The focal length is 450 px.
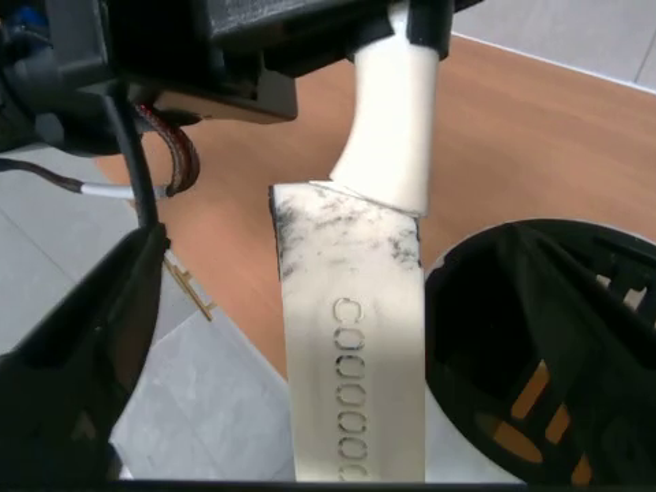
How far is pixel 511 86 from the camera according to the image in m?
0.693

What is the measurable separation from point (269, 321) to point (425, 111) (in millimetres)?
390

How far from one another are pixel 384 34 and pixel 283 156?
22.11 inches

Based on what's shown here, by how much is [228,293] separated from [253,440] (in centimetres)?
88.7

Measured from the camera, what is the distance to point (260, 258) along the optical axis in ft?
1.815

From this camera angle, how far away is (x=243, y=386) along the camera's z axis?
135.9cm

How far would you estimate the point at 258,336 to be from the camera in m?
0.478

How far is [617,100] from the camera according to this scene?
2.085 ft

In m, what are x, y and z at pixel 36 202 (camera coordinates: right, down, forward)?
(-0.643, -0.095, 0.939)

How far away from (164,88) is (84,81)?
0.021 meters

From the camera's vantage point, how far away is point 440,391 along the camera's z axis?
218mm

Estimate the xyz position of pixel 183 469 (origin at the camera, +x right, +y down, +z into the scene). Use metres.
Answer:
(-0.415, 0.640, 1.249)

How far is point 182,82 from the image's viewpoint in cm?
12.8

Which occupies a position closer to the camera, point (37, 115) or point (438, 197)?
point (37, 115)

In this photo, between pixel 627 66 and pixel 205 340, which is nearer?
pixel 627 66

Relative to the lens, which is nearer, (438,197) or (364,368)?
(364,368)

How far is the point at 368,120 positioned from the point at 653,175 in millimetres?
549

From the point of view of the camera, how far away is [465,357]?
227 millimetres

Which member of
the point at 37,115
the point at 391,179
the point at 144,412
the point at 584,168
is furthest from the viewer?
the point at 144,412

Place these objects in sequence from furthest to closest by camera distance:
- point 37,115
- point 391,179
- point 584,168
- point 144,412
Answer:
point 144,412 → point 584,168 → point 37,115 → point 391,179

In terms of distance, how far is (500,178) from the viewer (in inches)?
22.66

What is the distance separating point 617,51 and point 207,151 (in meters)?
0.602

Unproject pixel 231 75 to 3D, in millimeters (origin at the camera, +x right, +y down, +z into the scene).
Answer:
(-32, -55, 143)
